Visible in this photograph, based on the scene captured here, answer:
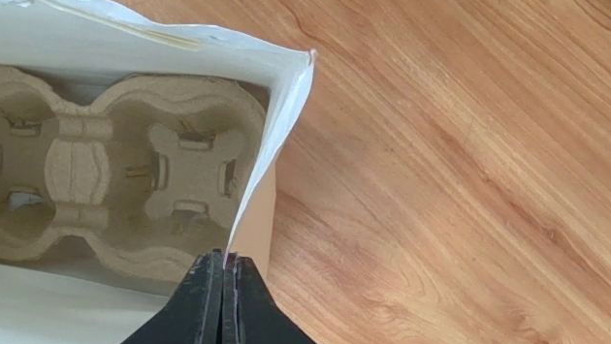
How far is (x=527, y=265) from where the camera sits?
1.375 feet

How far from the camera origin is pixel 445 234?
1.352 ft

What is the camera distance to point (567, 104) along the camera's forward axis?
41.7 cm

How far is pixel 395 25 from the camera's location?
1.320 ft

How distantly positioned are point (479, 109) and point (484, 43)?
4.1 centimetres

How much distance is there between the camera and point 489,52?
0.410 meters

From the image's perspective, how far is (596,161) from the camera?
0.421 meters

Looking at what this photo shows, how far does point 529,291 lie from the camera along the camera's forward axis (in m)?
0.420

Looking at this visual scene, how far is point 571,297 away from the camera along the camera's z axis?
423 millimetres

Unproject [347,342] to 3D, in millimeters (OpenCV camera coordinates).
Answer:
(26, 111, 408)

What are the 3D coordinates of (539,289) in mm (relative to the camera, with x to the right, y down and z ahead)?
(148, 76, 421)

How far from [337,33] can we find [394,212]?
0.118 metres

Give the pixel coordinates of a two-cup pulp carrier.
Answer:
(82,173)

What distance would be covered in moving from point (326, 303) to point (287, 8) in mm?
189

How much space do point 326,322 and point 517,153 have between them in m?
0.161
